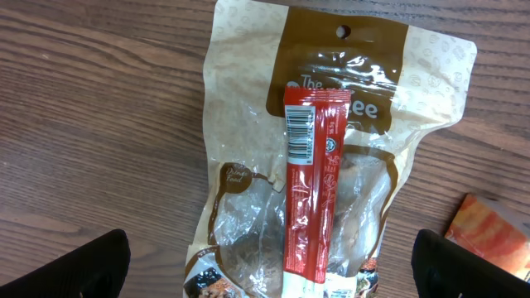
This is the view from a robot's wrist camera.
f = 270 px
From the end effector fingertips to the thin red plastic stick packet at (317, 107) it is 76 millimeters.
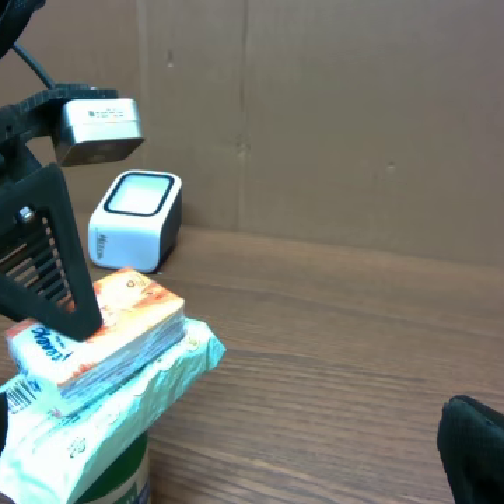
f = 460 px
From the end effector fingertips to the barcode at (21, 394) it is 138 millimeters.
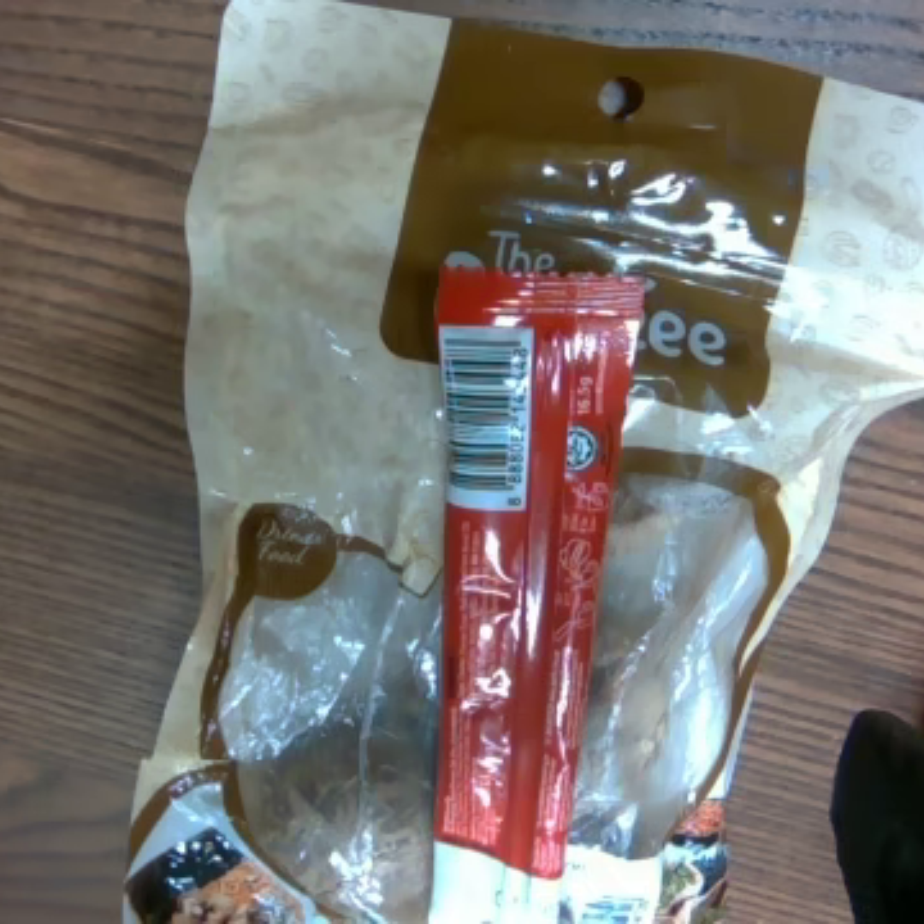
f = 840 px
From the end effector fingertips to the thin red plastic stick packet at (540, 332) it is 76 millimeters.
